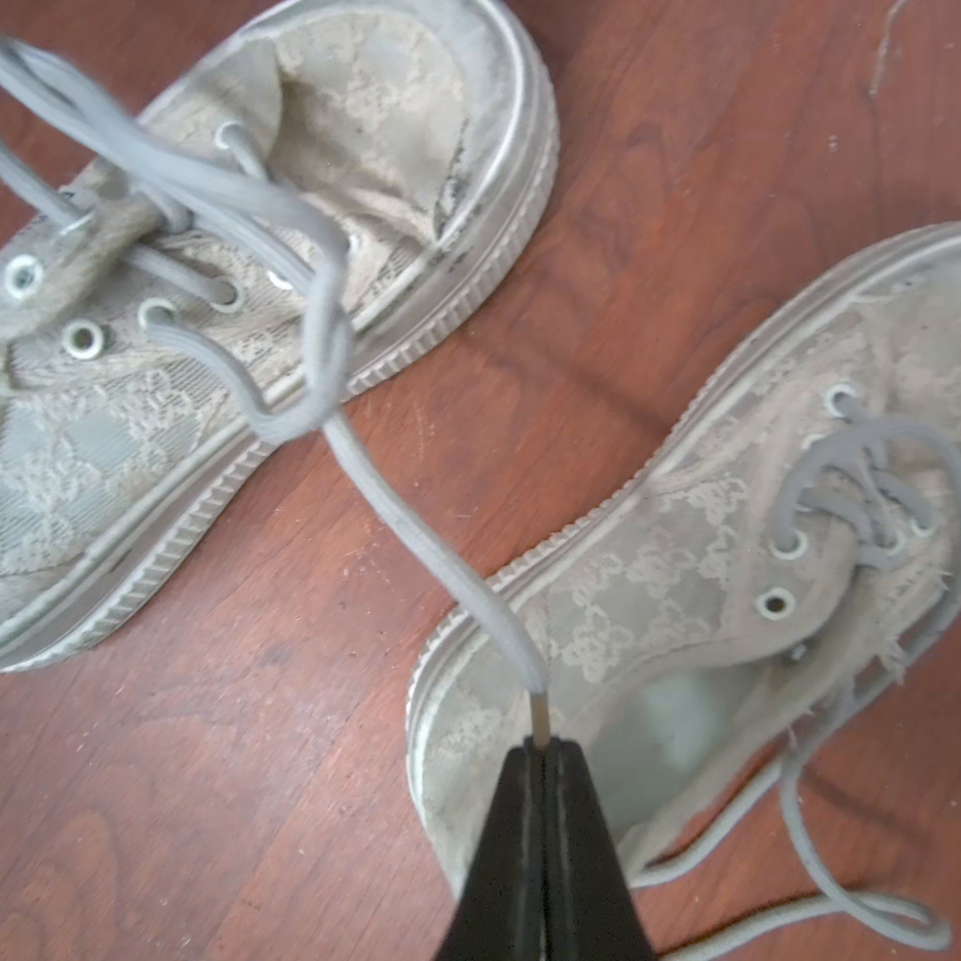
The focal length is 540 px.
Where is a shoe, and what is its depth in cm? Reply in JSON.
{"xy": [750, 589], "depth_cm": 13.3}
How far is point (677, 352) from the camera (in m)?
0.197
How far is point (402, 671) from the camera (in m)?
0.184
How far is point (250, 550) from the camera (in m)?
0.182
